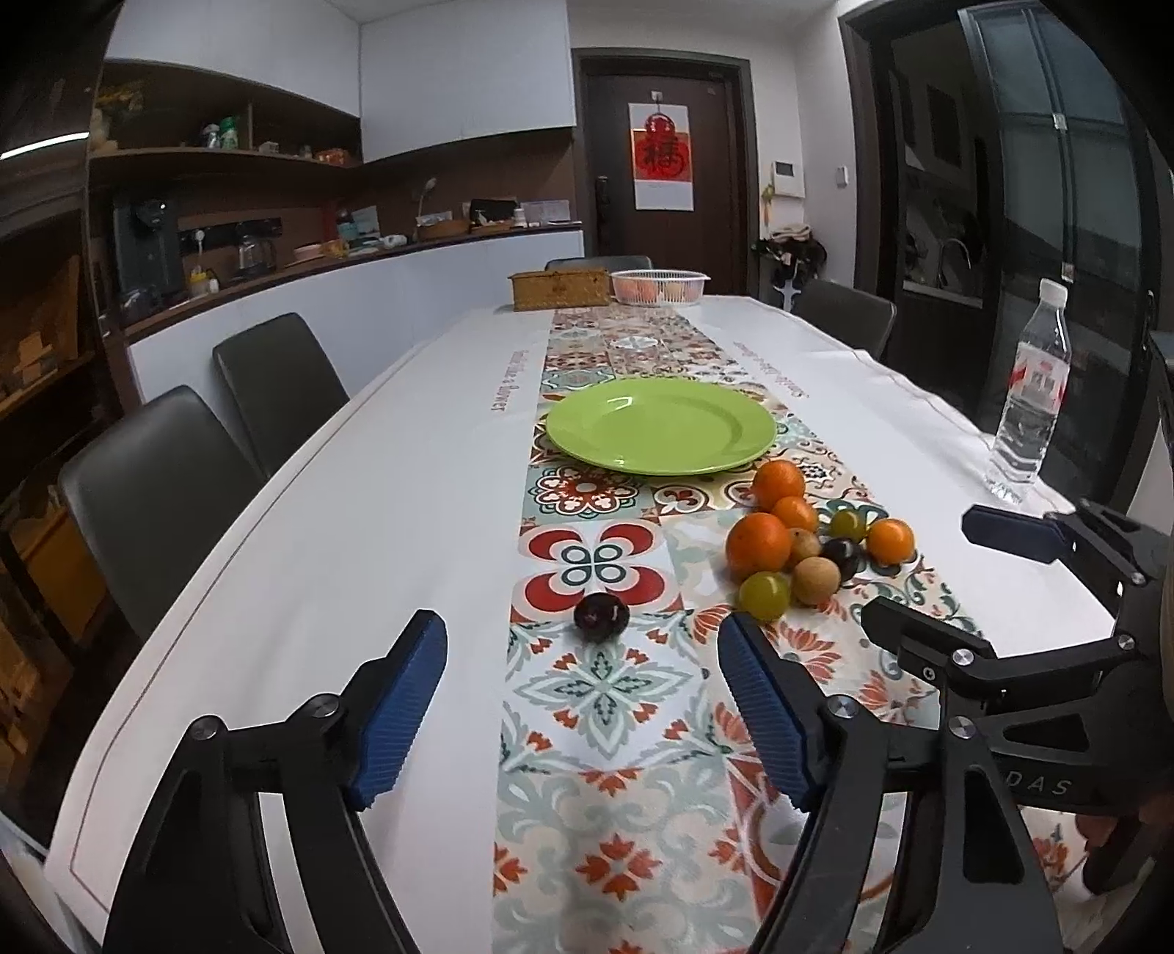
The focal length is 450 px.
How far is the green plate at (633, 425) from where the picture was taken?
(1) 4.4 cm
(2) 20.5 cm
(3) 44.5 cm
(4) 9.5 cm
3
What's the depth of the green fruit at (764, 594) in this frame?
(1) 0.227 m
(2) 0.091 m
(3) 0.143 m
1
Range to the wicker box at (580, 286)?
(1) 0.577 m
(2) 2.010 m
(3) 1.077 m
3
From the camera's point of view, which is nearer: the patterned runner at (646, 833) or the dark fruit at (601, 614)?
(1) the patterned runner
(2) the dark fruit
1
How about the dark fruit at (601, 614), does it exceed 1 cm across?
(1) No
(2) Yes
2
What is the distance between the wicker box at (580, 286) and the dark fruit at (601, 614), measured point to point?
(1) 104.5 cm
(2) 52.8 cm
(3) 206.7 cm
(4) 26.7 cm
1
